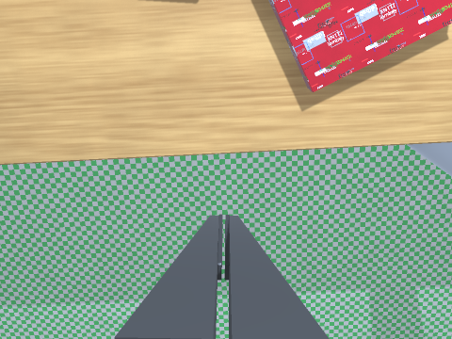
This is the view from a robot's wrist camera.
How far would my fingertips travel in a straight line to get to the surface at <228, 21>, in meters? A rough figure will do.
about 0.30 meters

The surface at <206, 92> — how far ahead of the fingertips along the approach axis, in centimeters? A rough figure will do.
about 29 centimeters

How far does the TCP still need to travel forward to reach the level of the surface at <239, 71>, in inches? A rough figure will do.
about 11 inches

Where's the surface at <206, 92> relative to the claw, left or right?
left

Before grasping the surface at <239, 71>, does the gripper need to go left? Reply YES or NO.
NO

